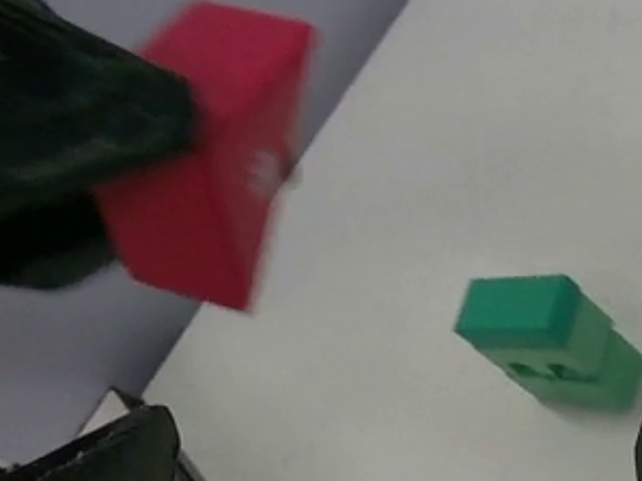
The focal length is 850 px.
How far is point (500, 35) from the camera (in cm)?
66.2
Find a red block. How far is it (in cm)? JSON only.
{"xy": [184, 218], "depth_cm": 15.5}
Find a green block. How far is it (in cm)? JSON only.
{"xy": [533, 326], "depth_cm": 37.7}
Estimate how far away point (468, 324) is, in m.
0.406
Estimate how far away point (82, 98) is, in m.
0.135
